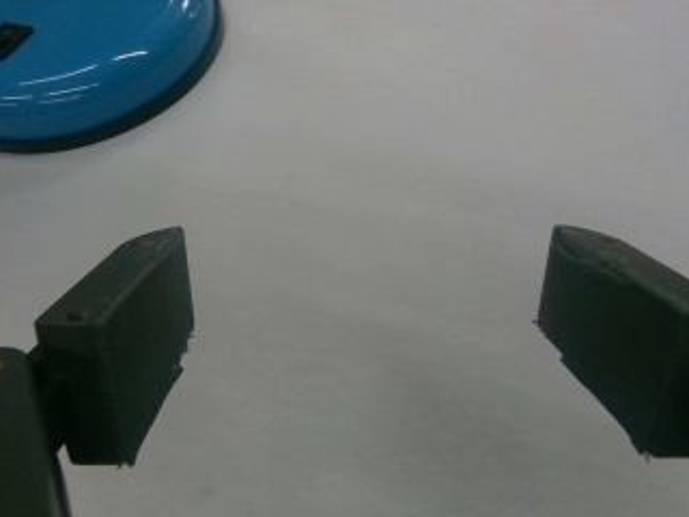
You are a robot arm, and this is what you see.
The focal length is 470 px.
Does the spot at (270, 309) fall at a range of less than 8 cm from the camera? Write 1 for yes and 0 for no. 0
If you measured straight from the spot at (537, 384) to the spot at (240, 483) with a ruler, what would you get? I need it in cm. 9.1 cm
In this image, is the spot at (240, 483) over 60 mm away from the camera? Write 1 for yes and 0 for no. 1
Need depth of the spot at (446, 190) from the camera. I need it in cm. 17.8 cm
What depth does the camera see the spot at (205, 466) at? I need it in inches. 5.1 in
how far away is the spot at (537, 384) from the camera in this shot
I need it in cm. 14.1 cm
